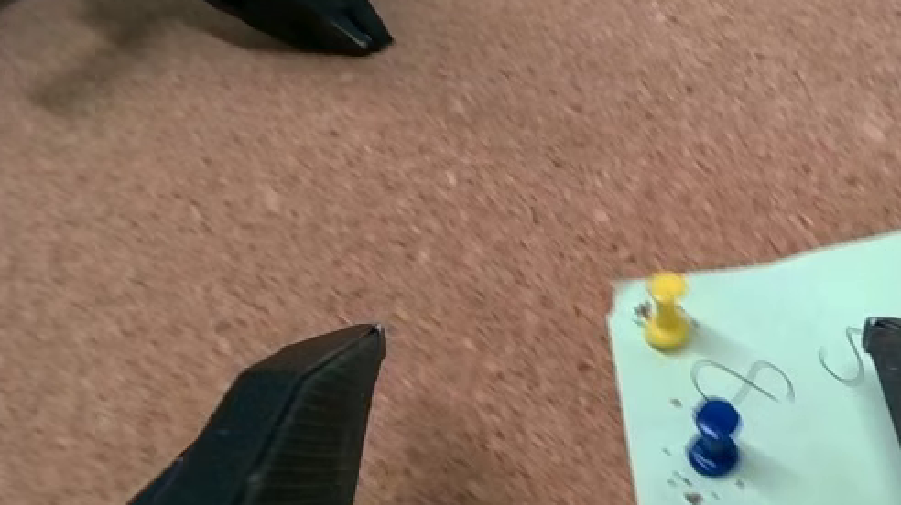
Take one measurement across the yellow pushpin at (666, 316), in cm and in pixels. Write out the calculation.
Actual size: about 1.5 cm
Opposite edges: (666, 271), (666, 352)
Size in pixels = 352 - 271 = 81 px
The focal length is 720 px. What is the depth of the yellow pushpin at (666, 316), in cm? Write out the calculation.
Distance = focal length * actual size / size in pixels = 720 * 1.5 / 81 = 13.3 cm
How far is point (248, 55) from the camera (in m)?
0.201
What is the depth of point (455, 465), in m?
0.116
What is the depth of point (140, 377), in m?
0.133
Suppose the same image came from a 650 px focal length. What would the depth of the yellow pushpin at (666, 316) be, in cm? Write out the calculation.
Distance = focal length * actual size / size in pixels = 650 * 1.5 / 81 = 12.0 cm
